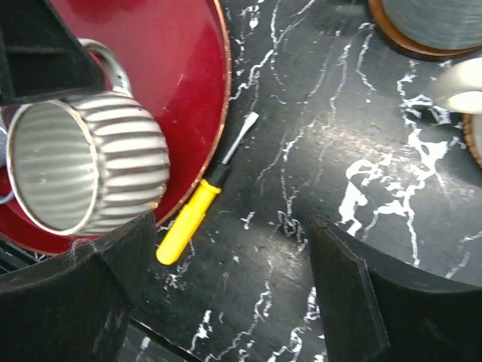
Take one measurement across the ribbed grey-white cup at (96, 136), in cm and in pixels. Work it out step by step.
True span ≈ 10.2 cm
Opposite edges: (13, 190), (142, 107)
Span in the image = sqrt((142 - 13)^2 + (190 - 107)^2) = 153 px
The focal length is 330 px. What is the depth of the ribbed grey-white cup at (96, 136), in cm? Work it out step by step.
Distance from the camera = focal length * true span / span in the image = 330 * 10.2 / 153 = 22.0 cm
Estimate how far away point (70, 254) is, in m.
0.097
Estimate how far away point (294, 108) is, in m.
0.264
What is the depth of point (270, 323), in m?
0.272
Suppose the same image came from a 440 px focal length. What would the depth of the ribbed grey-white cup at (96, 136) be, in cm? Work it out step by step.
Distance from the camera = focal length * true span / span in the image = 440 * 10.2 / 153 = 29.3 cm
